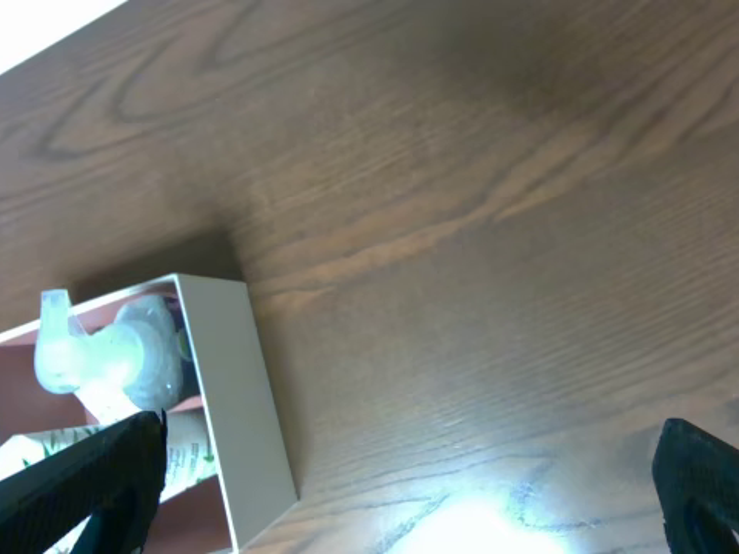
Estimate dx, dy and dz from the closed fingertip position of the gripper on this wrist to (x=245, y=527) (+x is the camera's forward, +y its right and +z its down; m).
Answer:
(0.242, -0.088, 0.131)

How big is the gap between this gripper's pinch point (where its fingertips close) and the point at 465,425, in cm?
29.9

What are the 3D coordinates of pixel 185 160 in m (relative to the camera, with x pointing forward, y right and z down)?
(0.470, -0.167, -0.107)

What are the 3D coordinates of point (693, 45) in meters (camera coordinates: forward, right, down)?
(0.346, 0.239, -0.171)

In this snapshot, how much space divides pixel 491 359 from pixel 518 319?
0.119ft

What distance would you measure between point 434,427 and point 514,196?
0.188 meters

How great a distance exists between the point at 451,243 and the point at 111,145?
0.345 m

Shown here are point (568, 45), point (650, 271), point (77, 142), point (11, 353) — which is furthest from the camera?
point (77, 142)

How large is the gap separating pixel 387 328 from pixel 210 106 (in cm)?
26.2

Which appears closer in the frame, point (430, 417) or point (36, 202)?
point (430, 417)

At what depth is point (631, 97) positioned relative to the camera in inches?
14.04

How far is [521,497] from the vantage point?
1.178 feet

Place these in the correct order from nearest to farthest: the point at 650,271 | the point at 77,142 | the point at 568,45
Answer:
1. the point at 650,271
2. the point at 568,45
3. the point at 77,142

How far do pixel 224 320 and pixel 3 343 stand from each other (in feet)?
0.602

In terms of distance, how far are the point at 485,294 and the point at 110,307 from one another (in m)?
0.281

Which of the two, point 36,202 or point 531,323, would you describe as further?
point 36,202

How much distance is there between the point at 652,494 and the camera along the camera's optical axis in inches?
13.09

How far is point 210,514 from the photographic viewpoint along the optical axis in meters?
0.431

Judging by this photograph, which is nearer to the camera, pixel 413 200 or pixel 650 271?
pixel 650 271

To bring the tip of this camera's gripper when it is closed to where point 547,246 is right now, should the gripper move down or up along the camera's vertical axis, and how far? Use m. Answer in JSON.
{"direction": "up", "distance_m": 0.057}

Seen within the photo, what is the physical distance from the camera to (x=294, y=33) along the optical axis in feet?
1.467

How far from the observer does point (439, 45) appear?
15.97 inches

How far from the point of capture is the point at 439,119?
1.314 ft

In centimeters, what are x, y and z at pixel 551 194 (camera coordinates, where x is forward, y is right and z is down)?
(36.9, 13.9, -6.3)

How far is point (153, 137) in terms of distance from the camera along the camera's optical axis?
0.483m

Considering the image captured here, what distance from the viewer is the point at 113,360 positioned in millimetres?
299

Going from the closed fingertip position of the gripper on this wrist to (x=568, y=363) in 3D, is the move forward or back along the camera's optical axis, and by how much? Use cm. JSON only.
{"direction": "forward", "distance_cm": 26.1}
